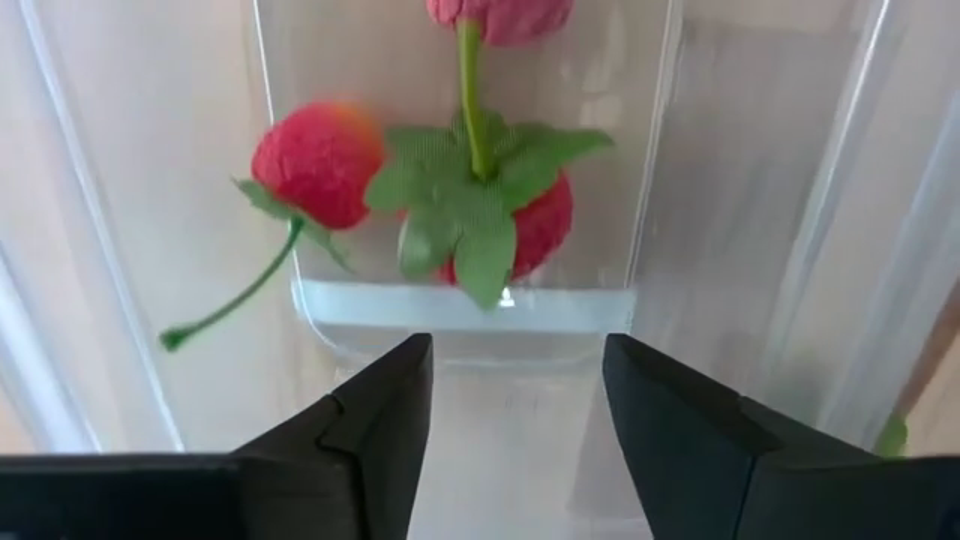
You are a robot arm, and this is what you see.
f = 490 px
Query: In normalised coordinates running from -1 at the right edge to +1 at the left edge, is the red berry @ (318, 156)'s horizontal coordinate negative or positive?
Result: positive
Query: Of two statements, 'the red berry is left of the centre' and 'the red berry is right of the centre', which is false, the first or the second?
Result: the second
